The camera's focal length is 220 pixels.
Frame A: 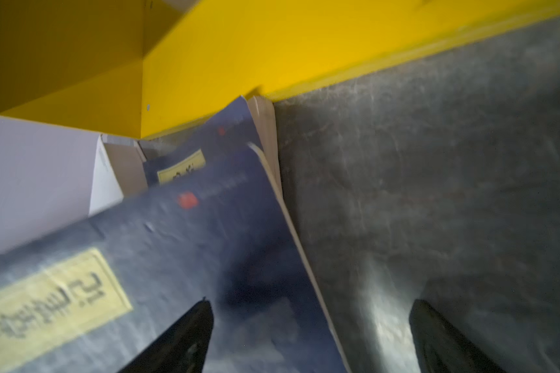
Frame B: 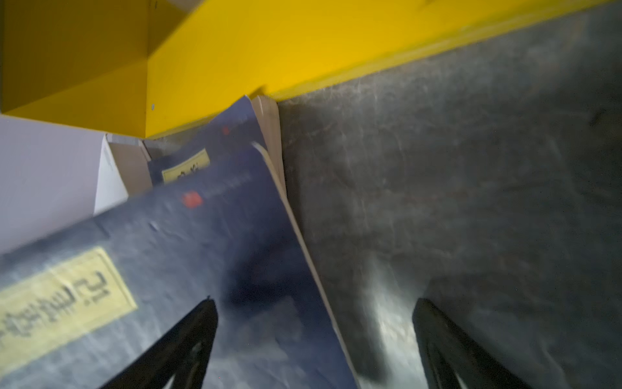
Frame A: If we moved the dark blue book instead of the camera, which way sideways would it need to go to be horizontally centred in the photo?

Right.

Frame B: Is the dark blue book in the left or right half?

Left.

